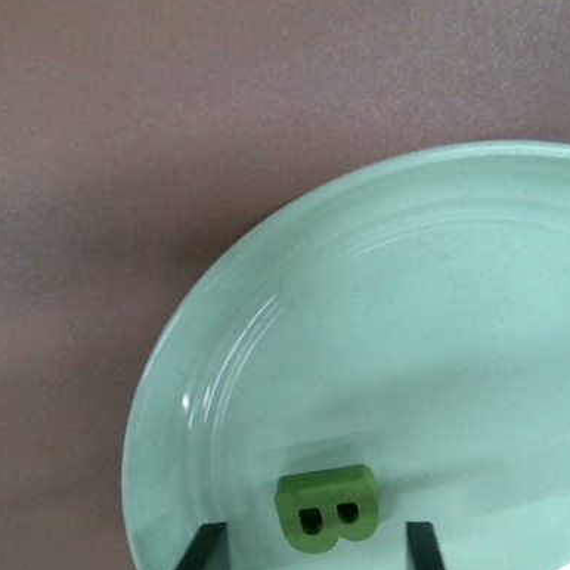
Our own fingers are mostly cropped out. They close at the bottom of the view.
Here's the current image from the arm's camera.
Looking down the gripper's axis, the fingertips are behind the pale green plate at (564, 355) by 0.011 m.
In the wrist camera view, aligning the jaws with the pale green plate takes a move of 0.073 m right and 0.055 m up.
